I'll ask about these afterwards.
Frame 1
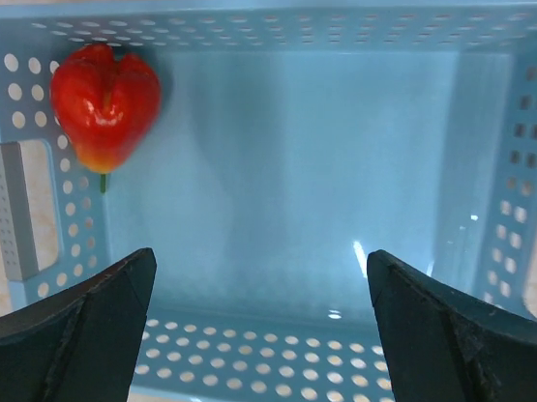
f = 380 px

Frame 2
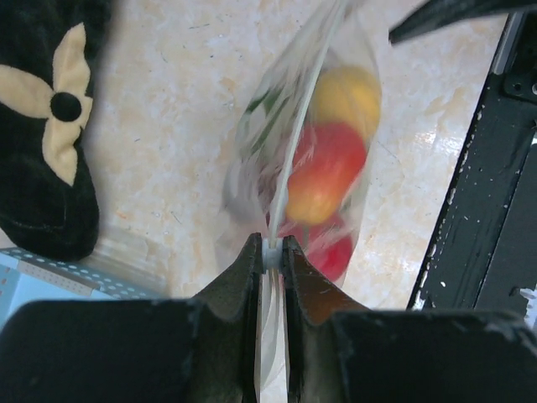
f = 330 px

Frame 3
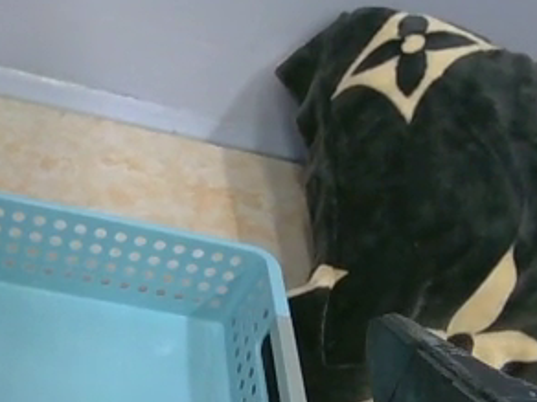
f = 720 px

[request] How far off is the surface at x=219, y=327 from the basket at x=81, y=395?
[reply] About 13.6 cm
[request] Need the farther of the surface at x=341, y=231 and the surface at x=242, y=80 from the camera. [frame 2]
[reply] The surface at x=242, y=80
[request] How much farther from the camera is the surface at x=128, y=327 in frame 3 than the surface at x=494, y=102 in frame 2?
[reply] 17.9 cm
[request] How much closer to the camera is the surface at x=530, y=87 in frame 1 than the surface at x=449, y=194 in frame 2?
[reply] 16.4 cm
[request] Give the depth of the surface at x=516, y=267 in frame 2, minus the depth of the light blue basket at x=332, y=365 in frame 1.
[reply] 11.7 cm
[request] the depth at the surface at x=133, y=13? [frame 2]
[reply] About 38.7 cm
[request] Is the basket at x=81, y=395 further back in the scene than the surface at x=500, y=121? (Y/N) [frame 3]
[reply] N
